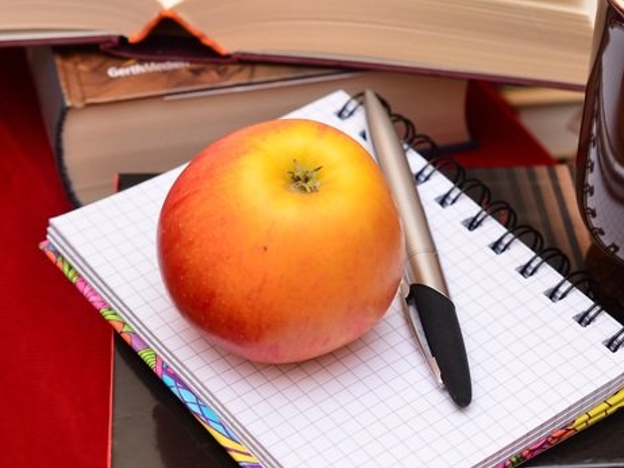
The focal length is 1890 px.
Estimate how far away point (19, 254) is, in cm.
66.7
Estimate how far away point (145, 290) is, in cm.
56.6
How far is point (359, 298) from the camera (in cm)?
53.3
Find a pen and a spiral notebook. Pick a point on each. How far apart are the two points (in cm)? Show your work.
Pen: pixel (422, 261), depth ≈ 57.7 cm
Spiral notebook: pixel (373, 386), depth ≈ 54.4 cm
Offset in the image plane ≈ 3.7 cm
Depth offset = 57.7 - 54.4 = 3.3 cm
Distance = √(offset in the image plane² + depth offset²) = √(3.7² + 3.3²) = 5.0 cm
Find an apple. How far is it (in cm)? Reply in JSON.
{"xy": [281, 241], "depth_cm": 52.0}
